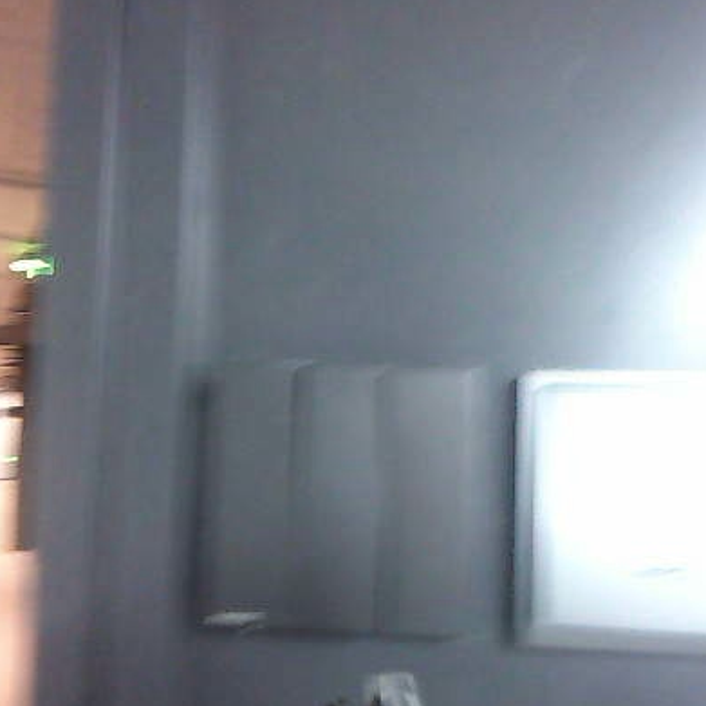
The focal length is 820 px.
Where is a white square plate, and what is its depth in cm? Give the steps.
Position in the image: (667, 511)
Edges: (663, 652), (666, 371)
Span in the image = sqrt((666 - 663)^2 + (652 - 371)^2) = 281 px
Physical span ≈ 10.5 cm
Distance from the camera = focal length * physical span / span in the image = 820 * 10.5 / 281 = 30.6 cm
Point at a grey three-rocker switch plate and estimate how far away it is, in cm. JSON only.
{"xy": [342, 499], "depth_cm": 31.2}
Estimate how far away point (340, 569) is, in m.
0.310
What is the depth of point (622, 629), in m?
0.307
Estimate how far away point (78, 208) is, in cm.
31.6
